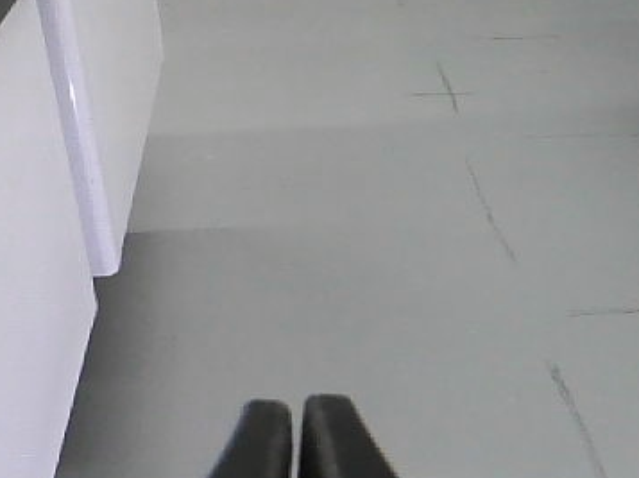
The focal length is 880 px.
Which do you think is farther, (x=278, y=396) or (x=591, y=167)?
(x=591, y=167)

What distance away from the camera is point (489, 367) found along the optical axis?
149.5 cm

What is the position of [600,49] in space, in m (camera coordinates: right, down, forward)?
(0.848, -0.573, 2.705)

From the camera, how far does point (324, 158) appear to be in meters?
2.14

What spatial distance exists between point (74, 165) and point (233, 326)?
0.63 meters

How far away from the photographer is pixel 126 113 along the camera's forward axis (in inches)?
50.95

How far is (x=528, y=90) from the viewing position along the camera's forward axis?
2.46 m

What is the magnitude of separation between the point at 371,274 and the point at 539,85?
1054 millimetres

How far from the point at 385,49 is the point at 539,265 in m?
1.22

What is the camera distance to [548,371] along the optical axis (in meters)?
1.49

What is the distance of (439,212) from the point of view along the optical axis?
1922 mm

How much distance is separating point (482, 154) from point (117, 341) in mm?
1019

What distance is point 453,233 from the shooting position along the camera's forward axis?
185.0cm

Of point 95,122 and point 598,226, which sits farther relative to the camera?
point 598,226

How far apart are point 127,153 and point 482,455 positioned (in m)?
0.69

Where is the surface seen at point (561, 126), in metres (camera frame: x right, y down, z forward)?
(0.613, -0.286, 2.267)

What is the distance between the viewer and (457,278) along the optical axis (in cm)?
171.6

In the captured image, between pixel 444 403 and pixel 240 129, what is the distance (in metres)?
1.09

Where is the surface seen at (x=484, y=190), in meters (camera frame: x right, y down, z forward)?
(0.369, -0.108, 1.995)

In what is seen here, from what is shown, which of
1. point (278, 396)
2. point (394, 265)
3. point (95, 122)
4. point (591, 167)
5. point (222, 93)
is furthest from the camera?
point (222, 93)

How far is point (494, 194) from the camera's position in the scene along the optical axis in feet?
6.52

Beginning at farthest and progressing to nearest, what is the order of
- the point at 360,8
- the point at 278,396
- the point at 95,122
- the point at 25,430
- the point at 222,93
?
the point at 360,8
the point at 222,93
the point at 278,396
the point at 95,122
the point at 25,430

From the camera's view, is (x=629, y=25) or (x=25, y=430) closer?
(x=25, y=430)
